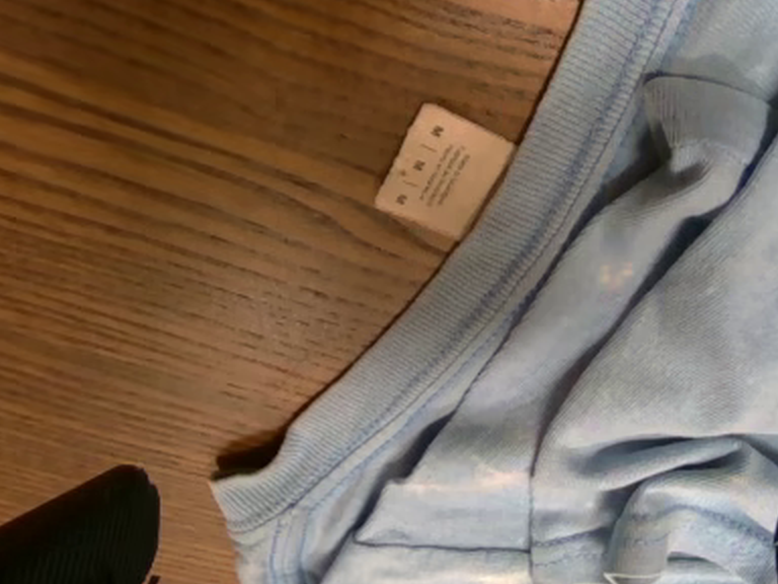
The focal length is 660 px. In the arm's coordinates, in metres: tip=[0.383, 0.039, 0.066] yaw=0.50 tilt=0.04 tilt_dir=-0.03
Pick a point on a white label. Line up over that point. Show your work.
White label: at (454, 157)
Where the gripper would land: (458, 273)
Error right in the picture ≈ -0.001 m
Error up in the picture ≈ 0.029 m
Picture right, in the arm's axes = (cos(yaw), sin(yaw)) = (cos(0.50), sin(0.50)) = (0.878, 0.479)
Picture up, in the arm's axes = (-sin(yaw), cos(yaw)) = (-0.479, 0.878)
Move = error right · picture right + error up · picture up = -0.001 · (0.878, 0.479) + 0.029 · (-0.479, 0.878) = (-0.015, 0.025) m
New position = tip + move = (0.383, 0.039) + (-0.015, 0.025) = (0.368, 0.064) m
Length of the move = √((-0.015)² + 0.025²) = 0.029 m
Lined up to begin with (within 0.02 m)? 0.029 ≥ 0.02, so no
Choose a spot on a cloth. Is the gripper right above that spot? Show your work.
Cloth: at (774, 290)
Where the gripper would land: (458, 273)
Error right in the picture ≈ 0.070 m
Error up in the picture ≈ 0.004 m
Picture right, in the arm's axes = (cos(yaw), sin(yaw)) = (cos(0.50), sin(0.50)) = (0.878, 0.479)
Picture up, in the arm's axes = (-sin(yaw), cos(yaw)) = (-0.479, 0.878)
Move = error right · picture right + error up · picture up = 0.070 · (0.878, 0.479) + 0.004 · (-0.479, 0.878) = (0.060, 0.037) m
New position = tip + move = (0.383, 0.039) + (0.060, 0.037) = (0.443, 0.076) m
Length of the move = √(0.060² + 0.037²) = 0.070 m
Lined up (within 0.02 m)? 0.070 ≥ 0.02, so no
